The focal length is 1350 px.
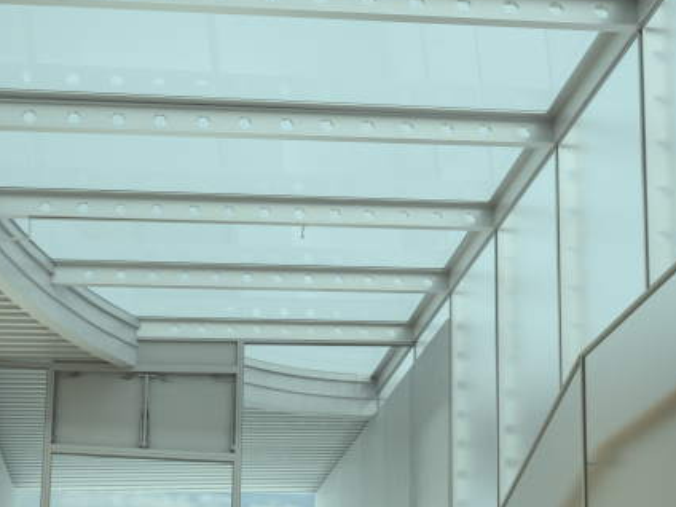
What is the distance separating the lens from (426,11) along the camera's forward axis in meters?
8.85

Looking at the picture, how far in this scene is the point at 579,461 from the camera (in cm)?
448

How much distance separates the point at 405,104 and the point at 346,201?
1.81 metres

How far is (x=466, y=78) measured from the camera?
10.1 metres

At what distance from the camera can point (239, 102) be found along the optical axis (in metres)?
10.3

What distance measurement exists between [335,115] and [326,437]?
17.3 feet

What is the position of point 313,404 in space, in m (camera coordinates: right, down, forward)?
(-0.27, 1.65, 14.91)

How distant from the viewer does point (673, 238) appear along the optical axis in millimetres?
8069

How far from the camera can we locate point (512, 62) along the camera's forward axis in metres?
9.89

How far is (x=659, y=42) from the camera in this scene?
8.69 meters

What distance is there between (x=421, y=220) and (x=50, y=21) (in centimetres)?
406

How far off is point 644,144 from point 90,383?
7.75 metres

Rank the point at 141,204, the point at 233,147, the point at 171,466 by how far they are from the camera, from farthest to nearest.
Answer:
the point at 171,466, the point at 141,204, the point at 233,147

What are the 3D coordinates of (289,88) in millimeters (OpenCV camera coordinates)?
(-335, -1116, 10113)

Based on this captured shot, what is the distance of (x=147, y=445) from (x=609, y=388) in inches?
420

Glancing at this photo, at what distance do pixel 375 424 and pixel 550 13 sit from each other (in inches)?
270

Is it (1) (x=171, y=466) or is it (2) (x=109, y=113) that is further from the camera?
(1) (x=171, y=466)

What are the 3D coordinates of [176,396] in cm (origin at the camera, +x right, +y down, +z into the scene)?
(-175, 154, 1475)

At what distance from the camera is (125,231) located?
12.6 metres

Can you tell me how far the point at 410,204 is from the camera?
12141mm

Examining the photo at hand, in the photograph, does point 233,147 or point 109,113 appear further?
point 233,147

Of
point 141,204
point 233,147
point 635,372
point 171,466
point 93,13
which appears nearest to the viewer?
point 635,372

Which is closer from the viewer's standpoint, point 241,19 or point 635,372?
point 635,372
